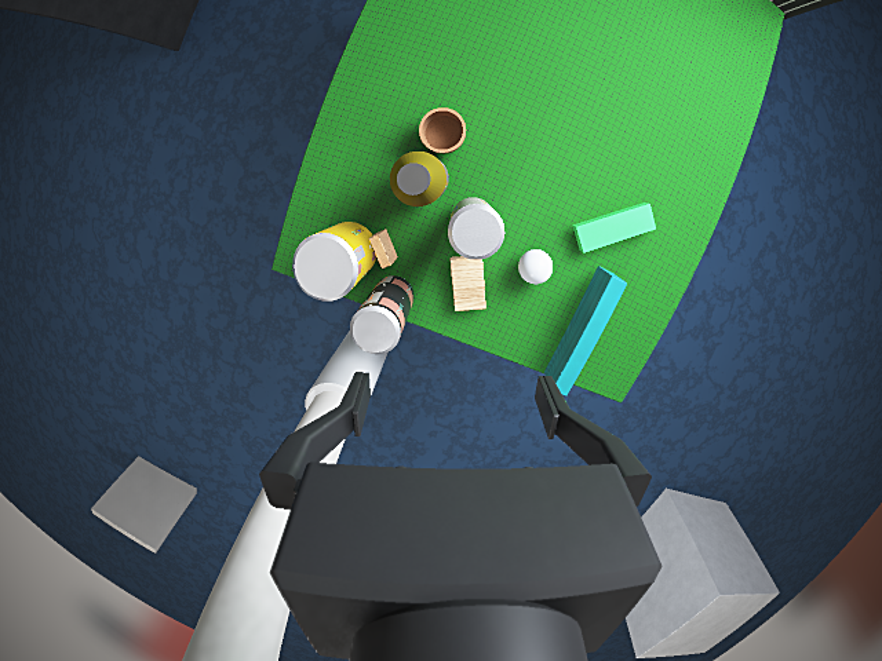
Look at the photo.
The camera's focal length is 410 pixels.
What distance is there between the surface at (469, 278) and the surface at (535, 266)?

about 8.4 cm

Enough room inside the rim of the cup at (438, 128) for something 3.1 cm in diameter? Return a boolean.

true

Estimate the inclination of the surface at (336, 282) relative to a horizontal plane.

about 0°

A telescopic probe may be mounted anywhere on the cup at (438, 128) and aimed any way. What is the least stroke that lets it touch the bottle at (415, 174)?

about 0.6 cm

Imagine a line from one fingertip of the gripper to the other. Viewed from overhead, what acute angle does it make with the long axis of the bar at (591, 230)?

about 23°

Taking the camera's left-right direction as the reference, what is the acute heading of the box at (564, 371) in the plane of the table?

about 69°

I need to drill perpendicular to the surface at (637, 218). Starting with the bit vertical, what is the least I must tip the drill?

about 0°

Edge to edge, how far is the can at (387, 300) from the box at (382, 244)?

about 2.0 cm

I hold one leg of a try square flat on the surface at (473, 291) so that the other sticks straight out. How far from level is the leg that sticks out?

about 90°

